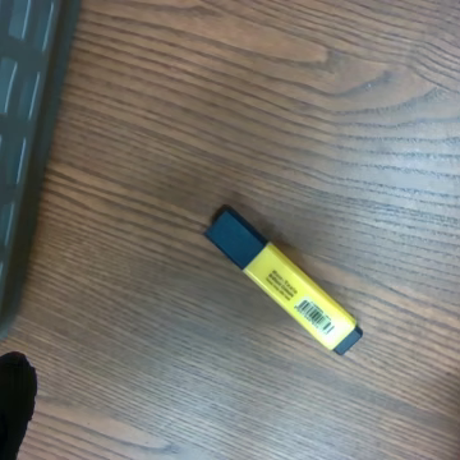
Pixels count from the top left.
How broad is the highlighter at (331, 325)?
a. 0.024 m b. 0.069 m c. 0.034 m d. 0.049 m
a
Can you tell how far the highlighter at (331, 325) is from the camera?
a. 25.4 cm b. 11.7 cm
a
